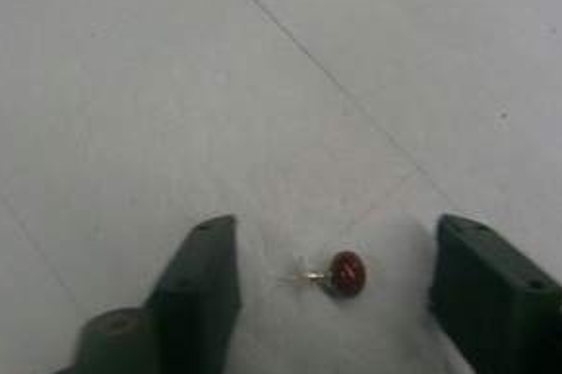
Quick question, how long is the red knob in centimetres? Leave out the unit.
Answer:
1.1
